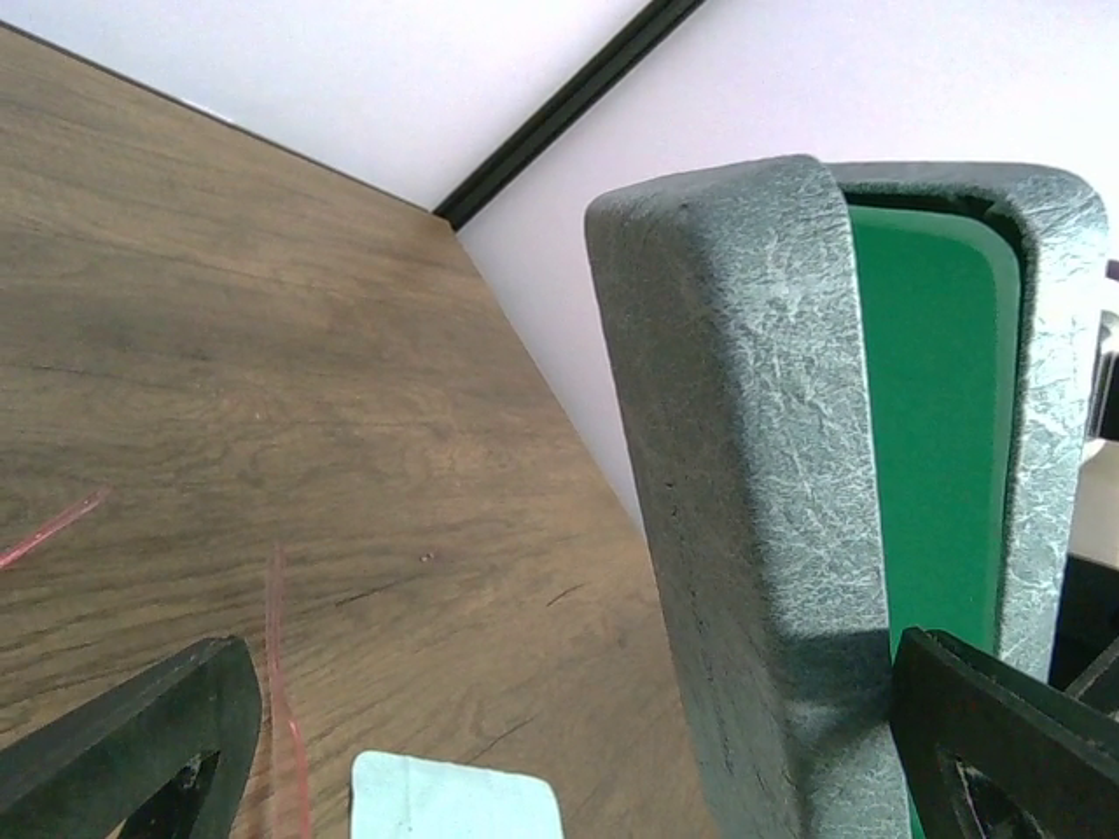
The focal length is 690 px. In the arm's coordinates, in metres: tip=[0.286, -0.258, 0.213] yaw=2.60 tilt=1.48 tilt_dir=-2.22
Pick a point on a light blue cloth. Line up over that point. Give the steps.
Light blue cloth: at (406, 796)
Spot straight below the gripper: (570, 675)
Offset right in the image ≈ 0.128 m (measured in the arm's xy plane; from this camera angle, the point appears left of the landing spot)
Offset up in the image ≈ 0.111 m (measured in the arm's xy plane; from this camera angle, the point appears below the landing spot)
Image right, in the arm's axes = (cos(yaw), sin(yaw)) = (cos(2.60), sin(2.60)) = (-0.857, 0.516)
Image up, in the arm's axes = (-sin(yaw), cos(yaw)) = (-0.516, -0.857)
Move = offset right * image right + offset up * image up = 0.128 * (-0.857, 0.516) + 0.111 * (-0.516, -0.857) = (-0.167, -0.029) m
Target = tip + move = (0.286, -0.258) + (-0.167, -0.029) = (0.119, -0.287) m
Distance to move = sqrt((-0.167)^2 + (-0.029)^2) = 0.169 m
Lined up to begin with (within 0.02 m)? 0.169 >= 0.02, so no
